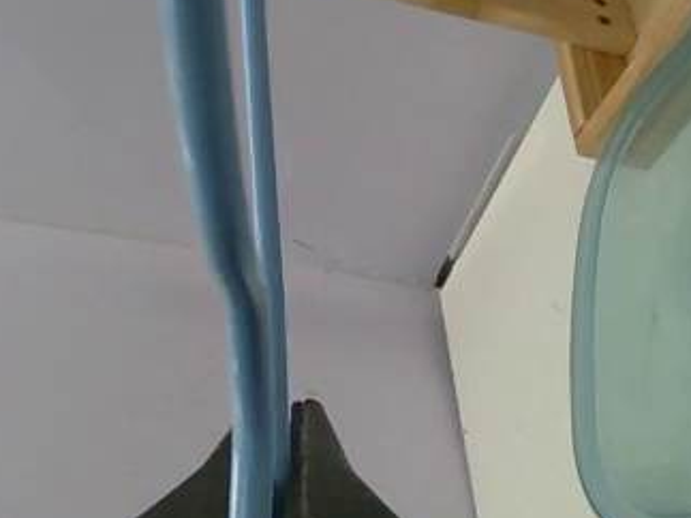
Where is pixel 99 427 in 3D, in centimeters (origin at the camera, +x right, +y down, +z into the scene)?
(-21.3, 14.5, 71.4)

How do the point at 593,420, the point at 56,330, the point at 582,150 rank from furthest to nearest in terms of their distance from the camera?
the point at 56,330 → the point at 582,150 → the point at 593,420

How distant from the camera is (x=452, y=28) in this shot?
29.49 inches

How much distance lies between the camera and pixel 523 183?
2.529 ft

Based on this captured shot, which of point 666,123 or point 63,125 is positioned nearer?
point 666,123

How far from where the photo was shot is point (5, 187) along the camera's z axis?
0.832 meters

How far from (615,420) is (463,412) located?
1.285 ft

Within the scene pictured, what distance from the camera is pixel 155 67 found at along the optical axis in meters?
0.758

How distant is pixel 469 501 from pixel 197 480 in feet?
2.289

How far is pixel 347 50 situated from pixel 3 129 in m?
0.330

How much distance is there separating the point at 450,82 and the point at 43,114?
376mm

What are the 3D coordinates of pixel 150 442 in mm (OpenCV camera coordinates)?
(-169, 159, 717)

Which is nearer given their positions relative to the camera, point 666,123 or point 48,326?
point 666,123

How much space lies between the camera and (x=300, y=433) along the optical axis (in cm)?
12.0

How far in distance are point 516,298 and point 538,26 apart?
9.44 inches

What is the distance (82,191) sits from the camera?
0.845 m

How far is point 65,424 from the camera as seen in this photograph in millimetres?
705

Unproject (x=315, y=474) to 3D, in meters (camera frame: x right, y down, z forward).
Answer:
(-0.004, 0.027, 0.104)

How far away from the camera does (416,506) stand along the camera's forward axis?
740 millimetres

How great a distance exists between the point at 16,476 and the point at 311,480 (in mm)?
635

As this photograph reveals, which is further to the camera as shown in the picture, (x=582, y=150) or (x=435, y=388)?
(x=435, y=388)

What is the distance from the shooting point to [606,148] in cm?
48.6

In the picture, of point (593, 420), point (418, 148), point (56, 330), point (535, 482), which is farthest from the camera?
point (418, 148)
